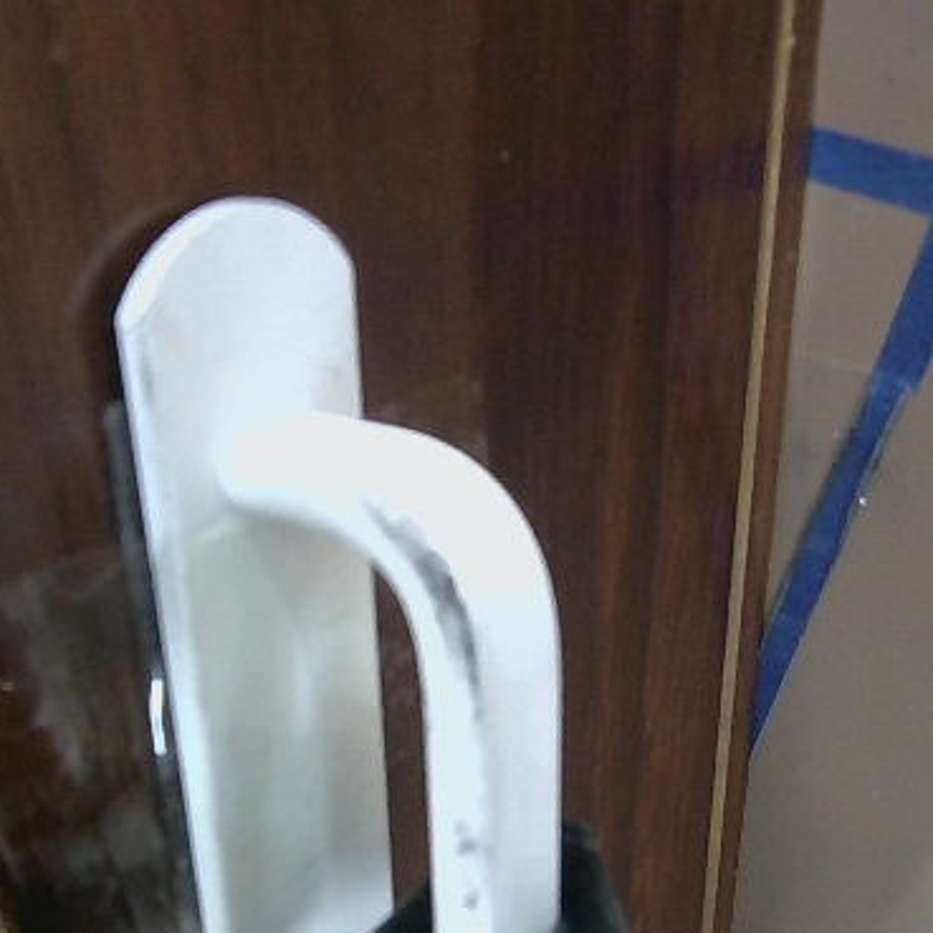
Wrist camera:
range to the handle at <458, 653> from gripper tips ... 5.8cm.
